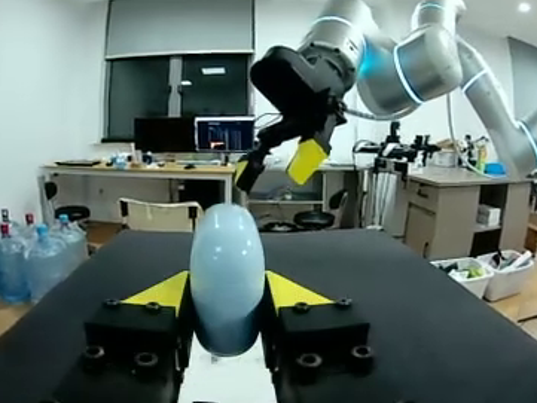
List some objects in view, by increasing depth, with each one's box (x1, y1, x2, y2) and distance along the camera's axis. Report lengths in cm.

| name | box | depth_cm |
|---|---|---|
| white storage bin | [431, 257, 492, 297] | 117.6 |
| blue plastic water bottle | [25, 225, 70, 302] | 139.7 |
| wooden chair | [118, 198, 202, 232] | 153.9 |
| wooden desk | [39, 162, 235, 208] | 229.7 |
| computer monitor | [134, 116, 195, 153] | 276.3 |
| computer monitor | [195, 116, 254, 153] | 281.3 |

